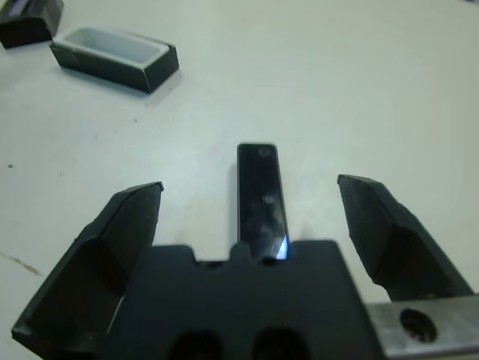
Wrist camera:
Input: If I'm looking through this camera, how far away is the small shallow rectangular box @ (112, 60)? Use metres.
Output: 0.180
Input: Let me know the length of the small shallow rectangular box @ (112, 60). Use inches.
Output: 4.3
